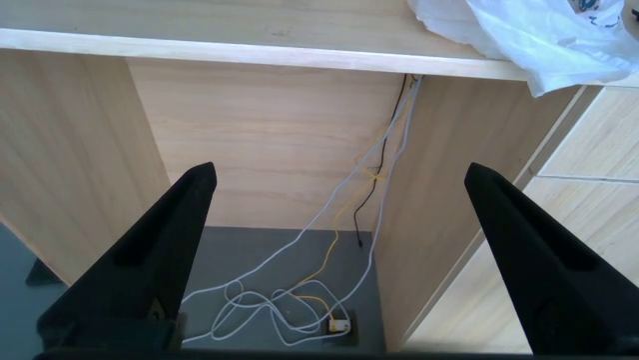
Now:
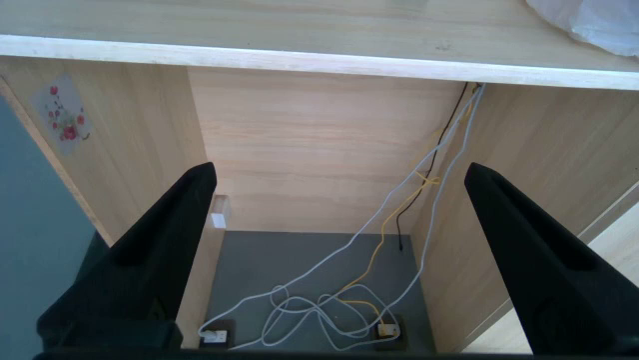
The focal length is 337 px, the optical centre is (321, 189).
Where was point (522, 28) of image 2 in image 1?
[379, 16]
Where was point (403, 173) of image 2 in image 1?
[356, 169]
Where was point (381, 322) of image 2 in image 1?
[331, 317]
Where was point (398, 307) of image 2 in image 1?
[351, 303]
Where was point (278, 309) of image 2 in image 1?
[230, 303]
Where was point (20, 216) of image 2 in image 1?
out of view
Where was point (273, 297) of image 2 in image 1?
[227, 291]
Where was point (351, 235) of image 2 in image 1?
[312, 231]
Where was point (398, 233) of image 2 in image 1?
[356, 229]
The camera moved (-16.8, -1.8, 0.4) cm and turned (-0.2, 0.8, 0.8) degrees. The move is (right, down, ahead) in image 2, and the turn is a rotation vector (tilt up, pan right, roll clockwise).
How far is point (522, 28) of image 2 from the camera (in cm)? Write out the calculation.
Same point in image 1: (379, 16)
Lens distortion: small
With the camera's turn undone = (379, 16) rotated by (0.2, -0.8, -0.8) degrees = (372, 14)
Disparity in x = 372 - 522 = -150 px
Pixels from centre = 372 - 321 = 51 px
Depth = (focal length * move right - pixels from centre * move ahead) / disparity = (337 * (-16.8) - 51 * 0.4) / (-150) = (-5661.6 - 20.4) / (-150) = -5682 / (-150) = 37.9 cm
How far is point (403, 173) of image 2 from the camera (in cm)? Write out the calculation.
Same point in image 1: (356, 169)
Lens distortion: small
With the camera's turn undone = (356, 169) rotated by (0.2, -0.8, -0.8) degrees = (351, 167)
Disparity in x = 351 - 403 = -52 px
Pixels from centre = 351 - 321 = 30 px
Depth = (focal length * move right - pixels from centre * move ahead) / disparity = (337 * (-16.8) - 30 * 0.4) / (-52) = (-5661.6 - 12) / (-52) = -5673.6 / (-52) = 109.1 cm
